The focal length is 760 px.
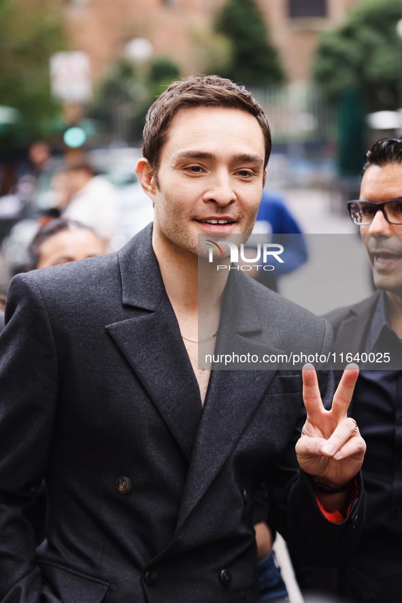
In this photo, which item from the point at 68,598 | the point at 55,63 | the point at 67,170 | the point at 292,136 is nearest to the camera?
the point at 68,598

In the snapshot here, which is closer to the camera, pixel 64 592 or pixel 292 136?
pixel 64 592

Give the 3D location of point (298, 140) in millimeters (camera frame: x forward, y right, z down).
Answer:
(33594, 4316, -7153)

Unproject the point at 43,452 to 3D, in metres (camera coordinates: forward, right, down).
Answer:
(2.17, -0.45, 0.43)

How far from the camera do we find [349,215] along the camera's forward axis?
246cm

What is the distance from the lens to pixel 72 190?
7.29 metres

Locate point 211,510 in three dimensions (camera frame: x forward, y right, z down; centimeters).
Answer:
(218, 3, 60)

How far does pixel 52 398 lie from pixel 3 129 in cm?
2159

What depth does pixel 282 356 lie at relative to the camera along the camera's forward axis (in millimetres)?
2262

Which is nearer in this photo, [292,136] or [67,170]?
[67,170]

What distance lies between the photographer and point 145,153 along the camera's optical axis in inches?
92.5

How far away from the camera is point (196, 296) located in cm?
235

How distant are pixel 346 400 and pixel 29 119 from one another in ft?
82.3

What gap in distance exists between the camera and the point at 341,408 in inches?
81.4

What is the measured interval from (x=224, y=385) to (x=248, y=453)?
21cm

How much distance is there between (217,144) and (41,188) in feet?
31.2

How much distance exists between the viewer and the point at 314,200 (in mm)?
26047

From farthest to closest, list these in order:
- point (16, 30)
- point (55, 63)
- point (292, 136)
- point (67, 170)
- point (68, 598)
point (292, 136) → point (16, 30) → point (55, 63) → point (67, 170) → point (68, 598)

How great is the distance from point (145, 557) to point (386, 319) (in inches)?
39.5

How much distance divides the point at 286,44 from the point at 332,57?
7624 millimetres

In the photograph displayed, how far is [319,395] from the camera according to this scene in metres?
2.07

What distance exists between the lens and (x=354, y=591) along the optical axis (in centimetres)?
246

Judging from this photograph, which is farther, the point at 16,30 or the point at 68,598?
the point at 16,30
